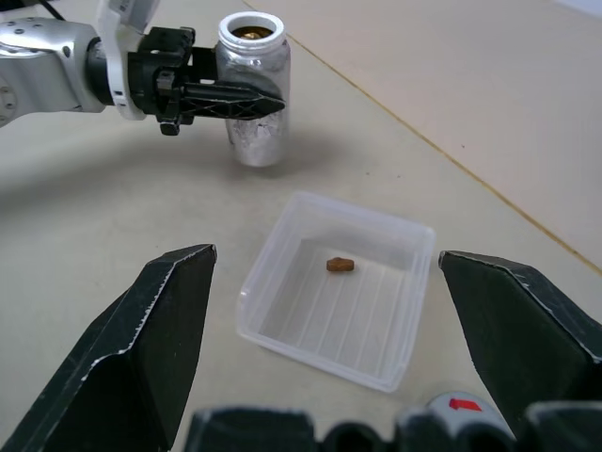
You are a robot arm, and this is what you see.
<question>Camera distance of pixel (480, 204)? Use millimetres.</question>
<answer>I'd say 322 mm.</answer>
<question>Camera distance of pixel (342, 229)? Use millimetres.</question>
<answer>Its depth is about 307 mm.</answer>
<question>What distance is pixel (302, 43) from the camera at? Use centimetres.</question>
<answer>Its depth is about 48.4 cm.</answer>
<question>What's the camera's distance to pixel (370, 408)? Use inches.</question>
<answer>I'd estimate 8.9 in.</answer>
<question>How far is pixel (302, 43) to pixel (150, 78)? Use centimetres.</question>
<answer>Around 28.7 cm.</answer>
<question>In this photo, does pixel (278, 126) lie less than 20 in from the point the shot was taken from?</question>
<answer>Yes.</answer>
